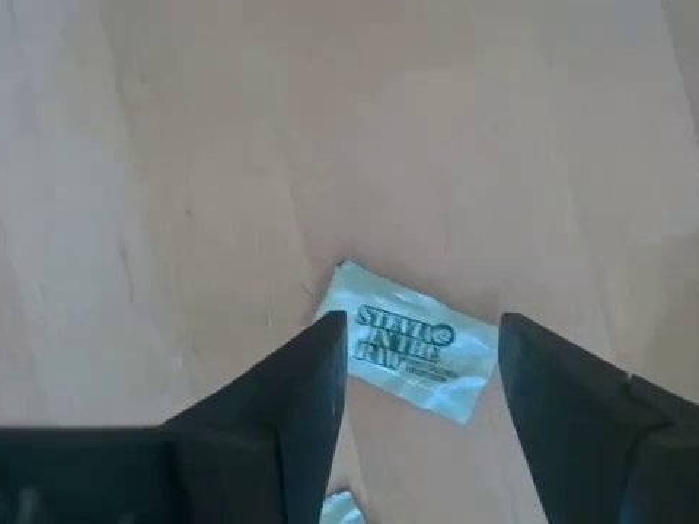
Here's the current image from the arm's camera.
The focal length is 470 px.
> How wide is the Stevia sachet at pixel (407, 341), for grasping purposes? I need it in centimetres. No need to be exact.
The Stevia sachet at pixel (407, 341) is roughly 3cm across.
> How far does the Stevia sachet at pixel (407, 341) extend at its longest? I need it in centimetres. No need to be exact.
At its longest, the Stevia sachet at pixel (407, 341) measures roughly 6cm.
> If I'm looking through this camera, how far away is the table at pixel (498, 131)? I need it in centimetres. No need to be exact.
The table at pixel (498, 131) has a depth from the camera of 16cm.
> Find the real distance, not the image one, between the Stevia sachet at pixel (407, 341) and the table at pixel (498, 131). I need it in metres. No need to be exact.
The distance of the Stevia sachet at pixel (407, 341) from the table at pixel (498, 131) is about 0.08m.
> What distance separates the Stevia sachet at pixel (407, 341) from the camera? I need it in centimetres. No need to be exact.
The Stevia sachet at pixel (407, 341) appears at a camera distance of 16cm.
